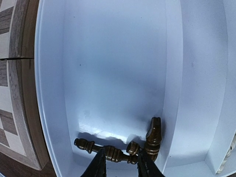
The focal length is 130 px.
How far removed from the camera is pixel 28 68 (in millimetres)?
104

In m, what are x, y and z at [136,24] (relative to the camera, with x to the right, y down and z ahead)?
(0.015, -0.057, 0.103)

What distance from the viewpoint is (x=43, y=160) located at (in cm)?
12.6

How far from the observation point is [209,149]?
124mm

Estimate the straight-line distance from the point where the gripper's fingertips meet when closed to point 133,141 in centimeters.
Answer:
3.0

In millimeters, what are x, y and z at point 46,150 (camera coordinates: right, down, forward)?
(-101, 87, 136)

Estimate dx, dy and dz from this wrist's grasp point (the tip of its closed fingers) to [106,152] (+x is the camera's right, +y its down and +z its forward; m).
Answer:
(-0.014, 0.010, 0.021)

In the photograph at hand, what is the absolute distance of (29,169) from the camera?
0.499ft

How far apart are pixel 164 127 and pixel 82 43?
0.110 m

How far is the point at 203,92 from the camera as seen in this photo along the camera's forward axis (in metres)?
0.112

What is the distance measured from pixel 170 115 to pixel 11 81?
0.160 metres

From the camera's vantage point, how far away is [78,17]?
0.103 meters

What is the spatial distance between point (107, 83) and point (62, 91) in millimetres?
45

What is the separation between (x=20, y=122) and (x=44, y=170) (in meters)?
0.109

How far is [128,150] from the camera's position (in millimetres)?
115

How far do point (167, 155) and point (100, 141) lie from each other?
69 millimetres

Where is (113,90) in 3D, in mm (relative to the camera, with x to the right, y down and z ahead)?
(-6, 2, 115)

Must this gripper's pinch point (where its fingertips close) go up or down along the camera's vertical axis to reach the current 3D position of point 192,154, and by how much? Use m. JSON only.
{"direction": "down", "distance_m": 0.032}

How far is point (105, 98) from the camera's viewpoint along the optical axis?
11.6cm

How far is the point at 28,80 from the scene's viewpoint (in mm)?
106

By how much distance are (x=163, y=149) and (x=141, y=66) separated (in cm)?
8.1

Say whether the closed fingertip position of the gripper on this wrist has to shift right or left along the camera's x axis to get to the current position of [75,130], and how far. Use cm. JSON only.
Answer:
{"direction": "left", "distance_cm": 4.9}
